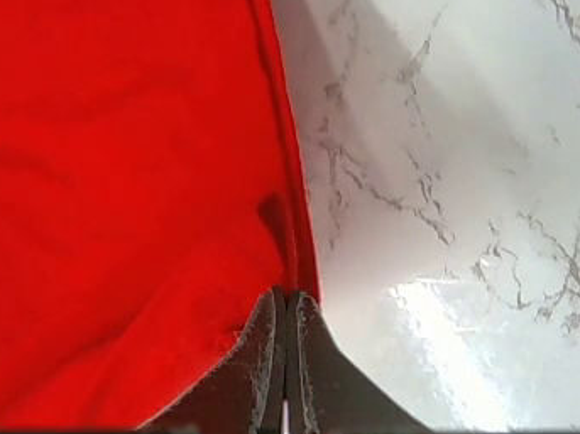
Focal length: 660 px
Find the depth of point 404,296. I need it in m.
0.222 m
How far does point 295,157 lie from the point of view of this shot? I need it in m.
0.236 m
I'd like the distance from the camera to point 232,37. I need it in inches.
9.6 in
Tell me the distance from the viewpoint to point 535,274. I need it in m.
0.199 m
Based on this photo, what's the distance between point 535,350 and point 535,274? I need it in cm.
2.4 cm
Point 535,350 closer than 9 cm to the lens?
nope
